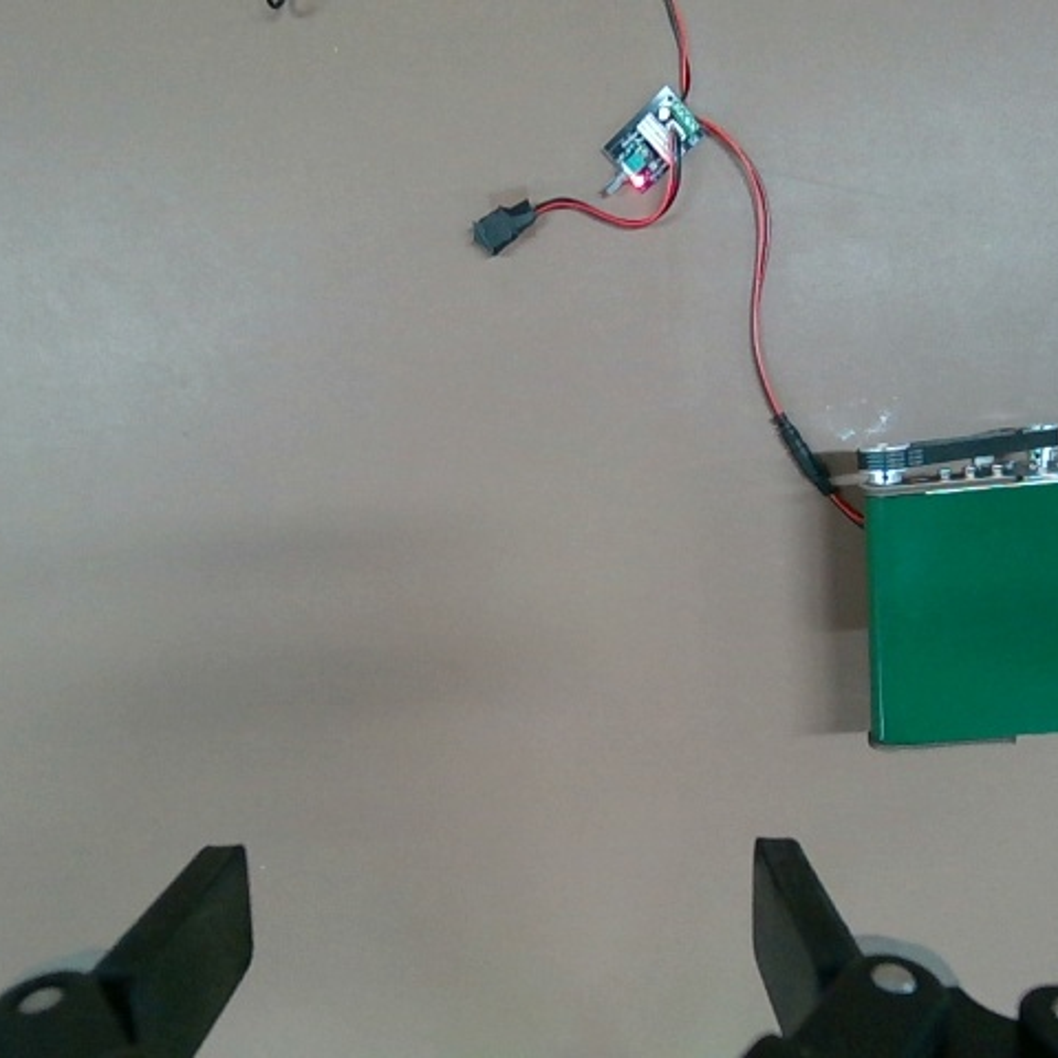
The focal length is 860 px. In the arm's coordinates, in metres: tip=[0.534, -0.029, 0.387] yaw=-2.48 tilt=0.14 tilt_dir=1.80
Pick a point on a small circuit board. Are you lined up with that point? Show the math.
Small circuit board: pixel (653, 142)
Where the gripper would land: (580, 504)
Error right in the picture ≈ 0.046 m
Error up in the picture ≈ 0.215 m
Picture right, in the arm's axes = (cos(yaw), sin(yaw)) = (cos(-2.48), sin(-2.48)) = (-0.789, -0.614)
Picture up, in the arm's axes = (-sin(yaw), cos(yaw)) = (0.614, -0.789)
Move = error right * picture right + error up * picture up = 0.046 * (-0.789, -0.614) + 0.215 * (0.614, -0.789) = (0.096, -0.198) m
Target = tip + move = (0.534, -0.029) + (0.096, -0.198) = (0.630, -0.227) m
Distance to move = sqrt(0.096^2 + (-0.198)^2) = 0.220 m
Lined up (within 0.02 m)? 0.220 >= 0.02, so no
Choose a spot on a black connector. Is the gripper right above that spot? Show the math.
Black connector: pixel (501, 225)
Where the gripper would land: (580, 504)
Error right in the picture ≈ -0.044 m
Error up in the picture ≈ 0.170 m
Picture right, in the arm's axes = (cos(yaw), sin(yaw)) = (cos(-2.48), sin(-2.48)) = (-0.789, -0.614)
Picture up, in the arm's axes = (-sin(yaw), cos(yaw)) = (0.614, -0.789)
Move = error right * picture right + error up * picture up = -0.044 * (-0.789, -0.614) + 0.170 * (0.614, -0.789) = (0.139, -0.107) m
Target = tip + move = (0.534, -0.029) + (0.139, -0.107) = (0.673, -0.136) m
Distance to move = sqrt(0.139^2 + (-0.107)^2) = 0.175 m
Lined up (within 0.02 m)? 0.175 >= 0.02, so no
